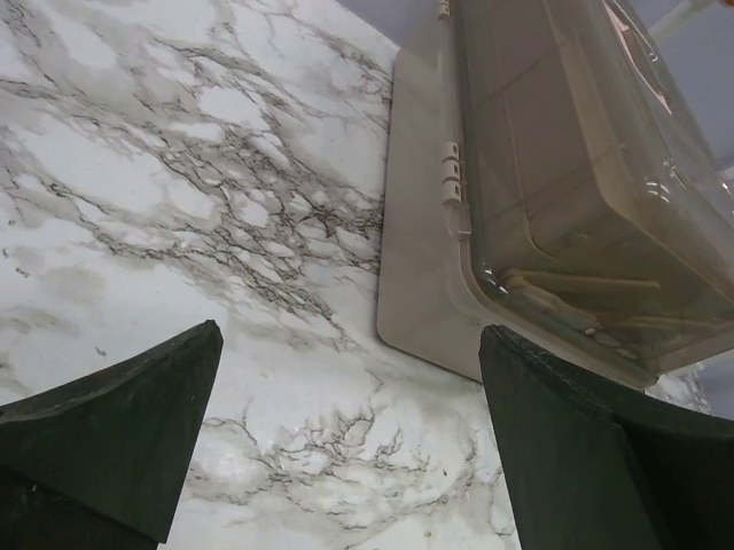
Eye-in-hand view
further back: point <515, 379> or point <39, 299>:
point <39, 299>
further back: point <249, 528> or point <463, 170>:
point <463, 170>
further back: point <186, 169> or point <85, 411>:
point <186, 169>
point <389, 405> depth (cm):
32.7
